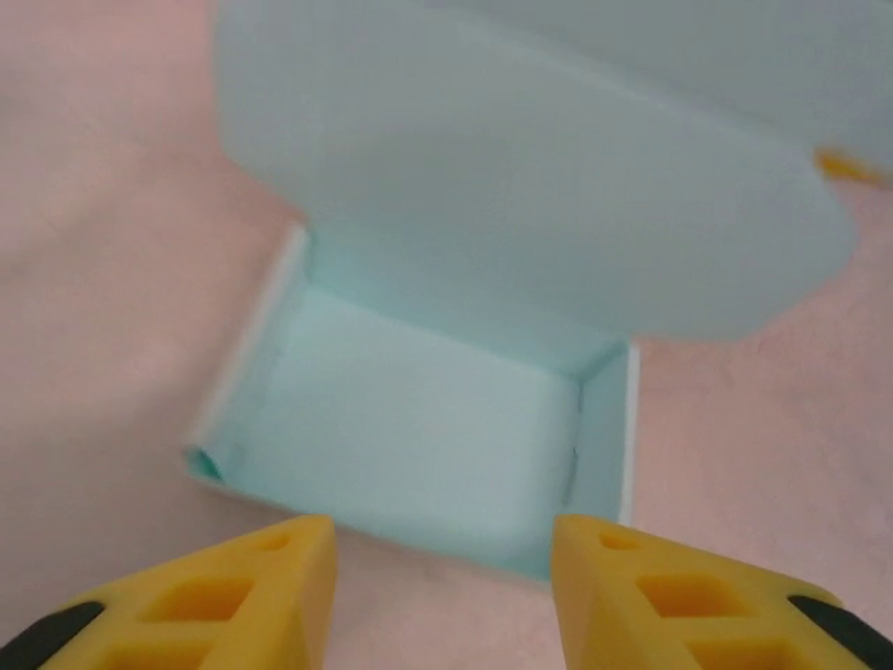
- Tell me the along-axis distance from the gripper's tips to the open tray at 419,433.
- Roughly 12.5 centimeters
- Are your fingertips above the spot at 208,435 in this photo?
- No
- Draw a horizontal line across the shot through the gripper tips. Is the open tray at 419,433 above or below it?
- Above
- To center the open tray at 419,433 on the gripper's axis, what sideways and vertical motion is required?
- Left by 0.9 centimeters, down by 6.8 centimeters
